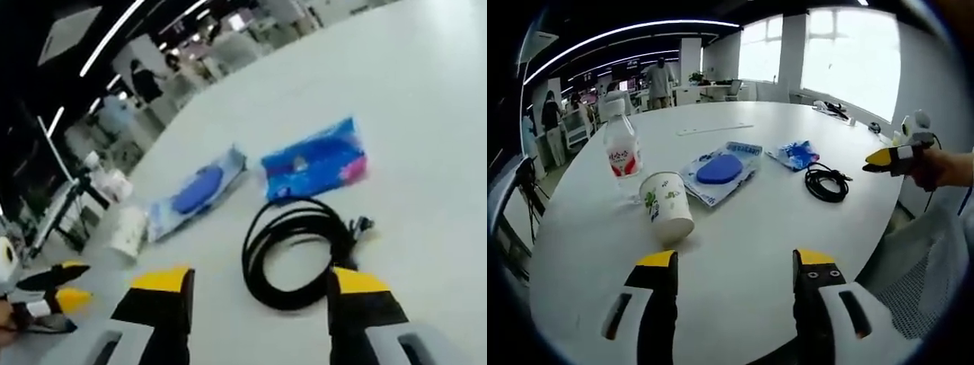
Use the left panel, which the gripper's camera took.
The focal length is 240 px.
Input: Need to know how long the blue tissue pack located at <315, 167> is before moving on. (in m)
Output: 0.129 meters.
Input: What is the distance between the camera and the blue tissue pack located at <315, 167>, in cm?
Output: 28.2 centimeters.
